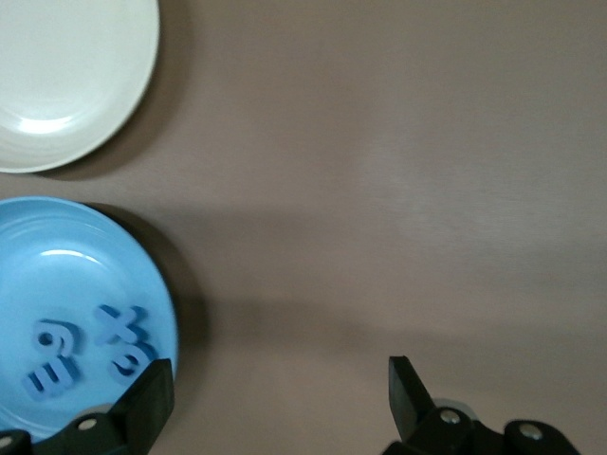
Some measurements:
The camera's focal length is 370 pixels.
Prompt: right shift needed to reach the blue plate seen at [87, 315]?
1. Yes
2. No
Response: 2

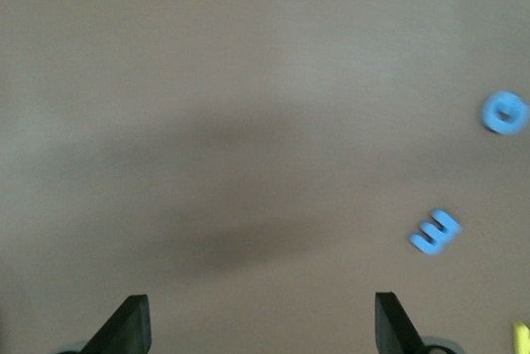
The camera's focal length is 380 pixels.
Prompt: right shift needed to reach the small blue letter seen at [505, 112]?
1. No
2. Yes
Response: 2

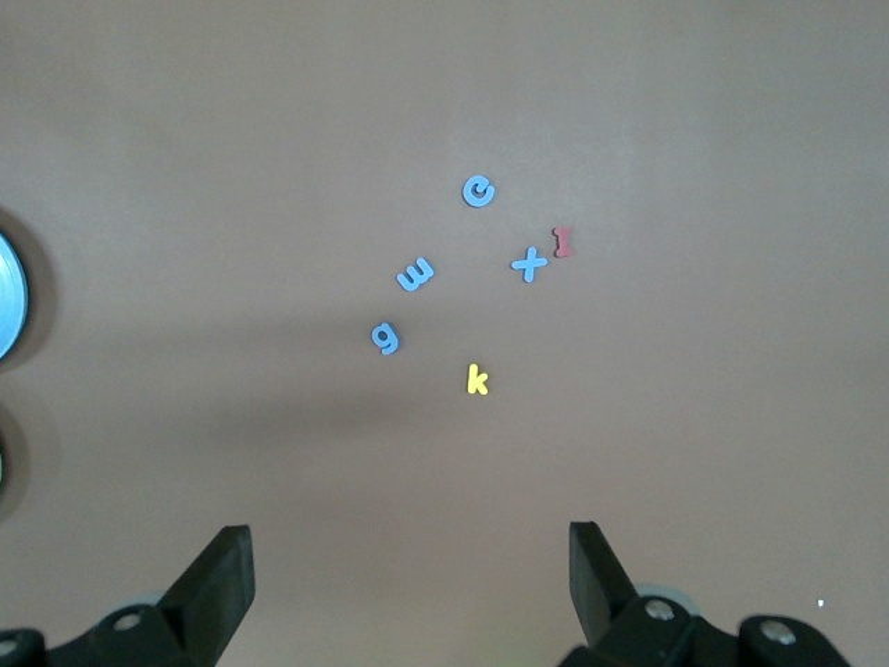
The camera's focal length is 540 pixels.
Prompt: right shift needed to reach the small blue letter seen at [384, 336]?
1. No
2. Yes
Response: 1

